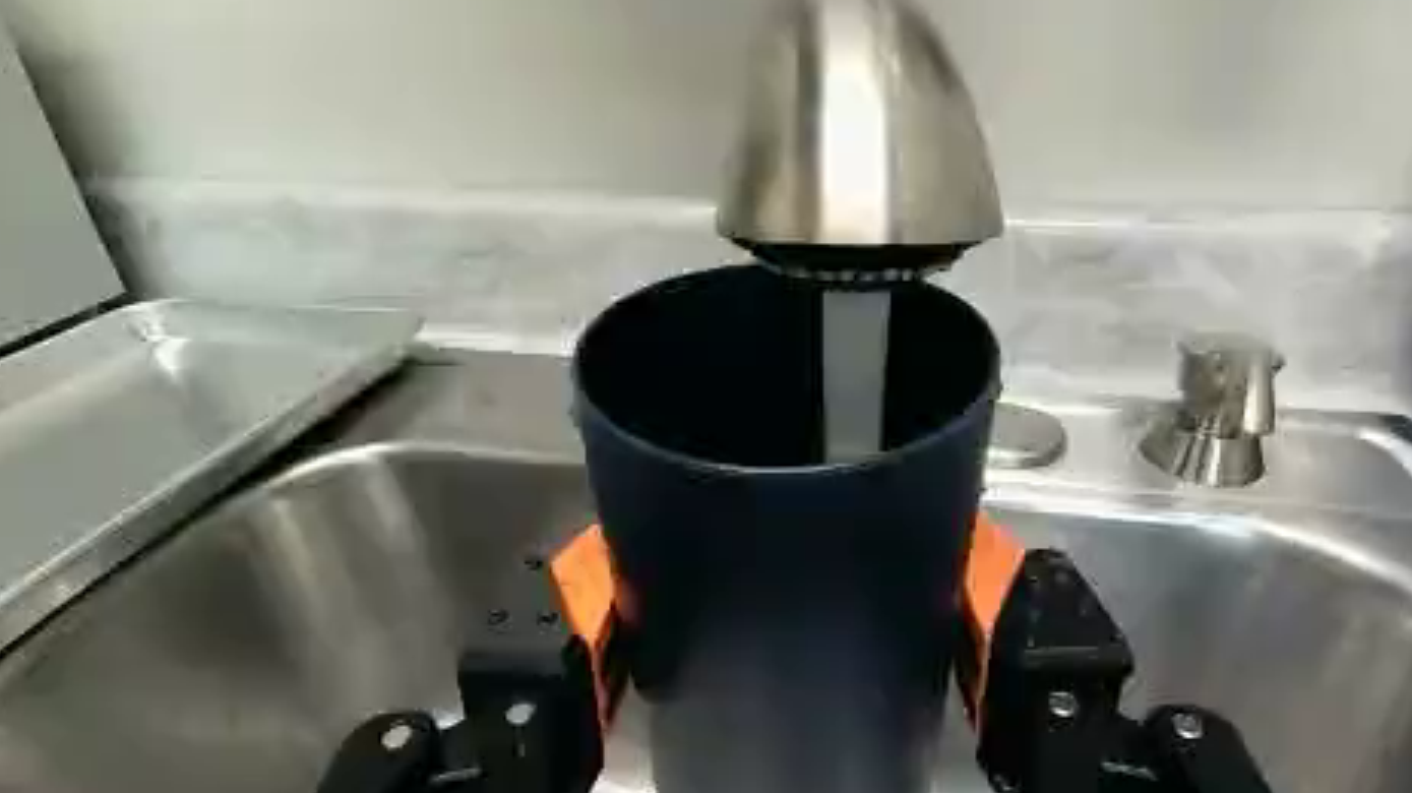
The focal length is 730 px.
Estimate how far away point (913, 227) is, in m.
0.114
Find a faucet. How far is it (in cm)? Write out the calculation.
Pixel: (1206, 440)
Opposite edges: (1197, 484), (1227, 334)
Size in the image = √((1227 − 1197)² + (484 − 334)²) = 153 px
True size ≈ 6.9 cm
Distance from the camera = focal length × true size ÷ size in the image = 730 × 6.9 ÷ 153 = 32.9 cm
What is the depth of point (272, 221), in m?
0.487
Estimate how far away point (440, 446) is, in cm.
38.4
